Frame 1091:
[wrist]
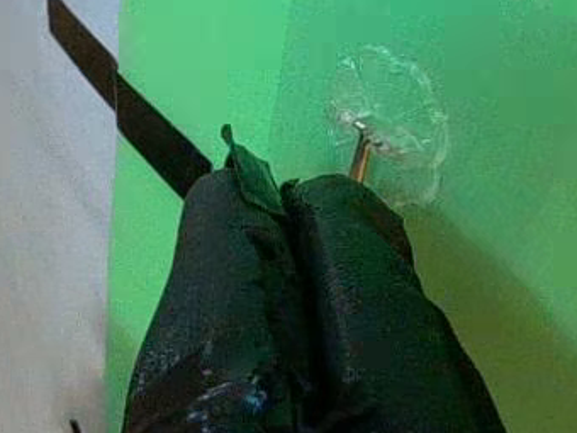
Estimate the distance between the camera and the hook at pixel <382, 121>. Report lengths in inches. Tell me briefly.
4.2 inches or so.
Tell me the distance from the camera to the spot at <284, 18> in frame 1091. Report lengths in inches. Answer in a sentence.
I'd estimate 4.8 inches.
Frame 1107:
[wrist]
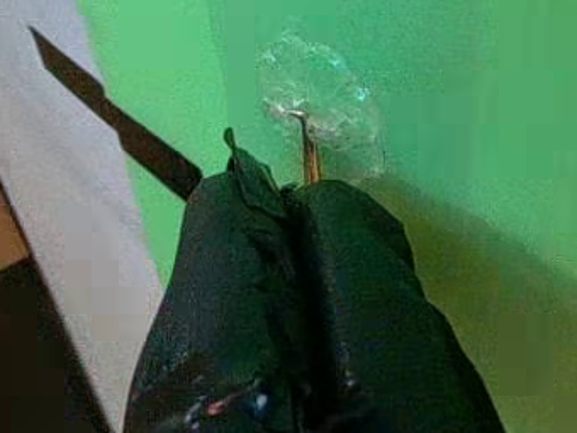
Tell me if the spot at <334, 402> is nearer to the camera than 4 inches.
Yes
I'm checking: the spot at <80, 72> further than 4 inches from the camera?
Yes
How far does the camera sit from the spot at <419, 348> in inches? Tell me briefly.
About 2.7 inches.
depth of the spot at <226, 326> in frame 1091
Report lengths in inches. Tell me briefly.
2.5 inches or so.
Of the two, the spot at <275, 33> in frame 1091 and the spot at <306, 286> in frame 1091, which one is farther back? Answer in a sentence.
The spot at <275, 33> in frame 1091 is further away.
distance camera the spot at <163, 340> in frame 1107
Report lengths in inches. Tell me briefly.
Roughly 2.6 inches.
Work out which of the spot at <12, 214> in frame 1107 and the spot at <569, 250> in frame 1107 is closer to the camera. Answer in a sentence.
The spot at <569, 250> in frame 1107 is closer to the camera.
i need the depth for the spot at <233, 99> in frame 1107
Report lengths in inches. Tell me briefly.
Roughly 5.1 inches from the viewpoint.
